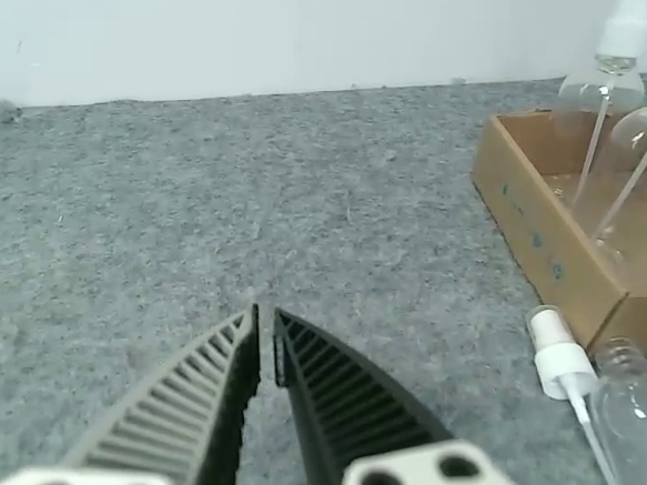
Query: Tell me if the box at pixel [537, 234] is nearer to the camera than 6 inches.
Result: no
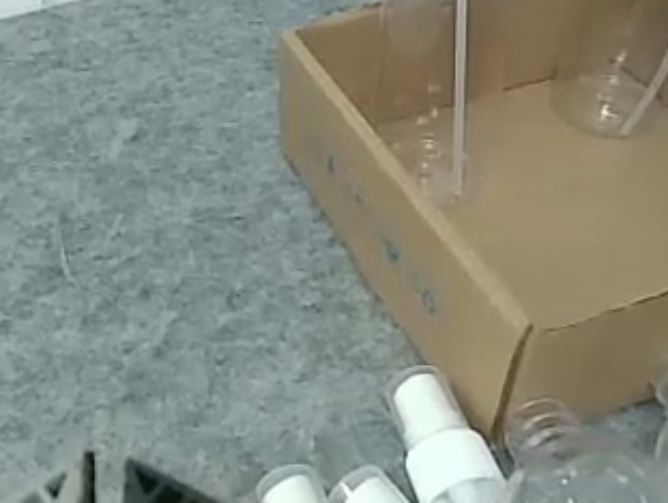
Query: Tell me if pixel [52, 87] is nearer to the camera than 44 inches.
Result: yes
